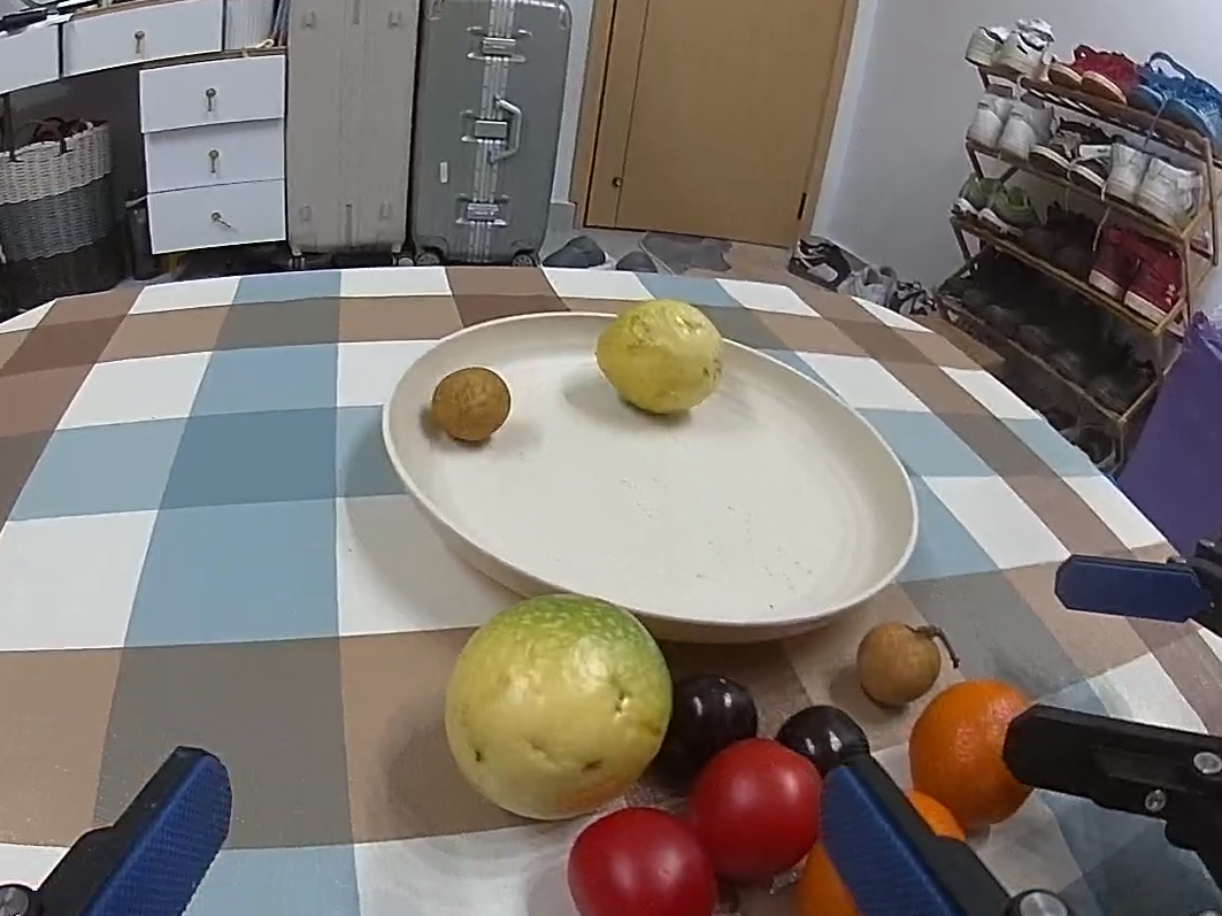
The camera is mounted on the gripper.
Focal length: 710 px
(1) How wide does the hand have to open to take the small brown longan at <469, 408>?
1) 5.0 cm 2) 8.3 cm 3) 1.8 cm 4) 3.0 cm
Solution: 4) 3.0 cm
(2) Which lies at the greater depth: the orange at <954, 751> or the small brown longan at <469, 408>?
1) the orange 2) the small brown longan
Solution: 2) the small brown longan
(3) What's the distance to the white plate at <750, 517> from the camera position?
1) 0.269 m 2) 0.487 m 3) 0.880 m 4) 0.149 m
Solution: 1) 0.269 m
